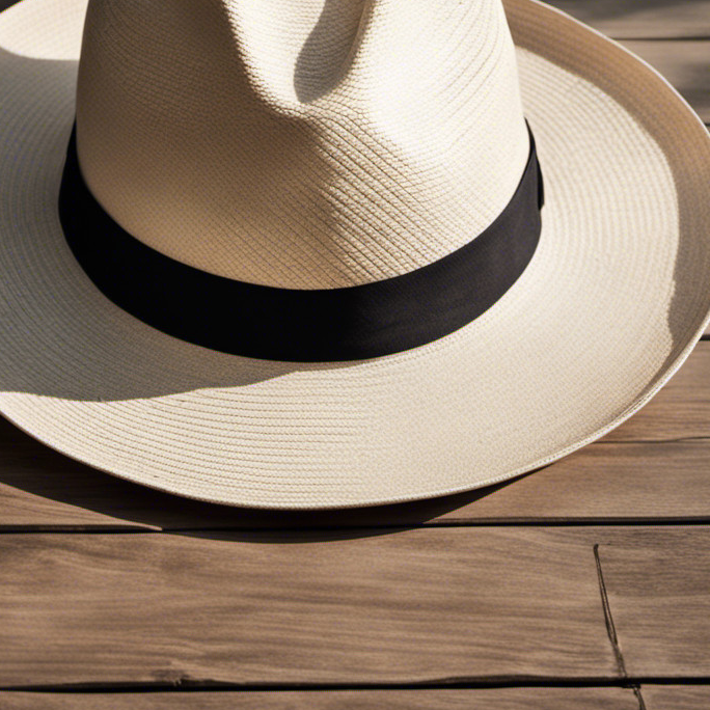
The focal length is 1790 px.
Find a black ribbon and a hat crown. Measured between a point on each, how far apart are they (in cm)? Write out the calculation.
Black ribbon: at (301, 311), depth ≈ 62.7 cm
Hat crown: at (297, 72), depth ≈ 61.7 cm
Gap across the image ≈ 8.4 cm
Depth gap = 62.7 − 61.7 = 1.0 cm
Distance = √(gap across the image² + depth gap²) = √(8.4² + 1.0²) = 8.5 cm
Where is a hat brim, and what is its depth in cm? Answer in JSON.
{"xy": [283, 410], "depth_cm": 62.7}
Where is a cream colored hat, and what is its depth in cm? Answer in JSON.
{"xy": [303, 199], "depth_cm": 61.0}
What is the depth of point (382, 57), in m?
0.61
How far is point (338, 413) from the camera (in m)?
0.63
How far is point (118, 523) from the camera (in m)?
0.63
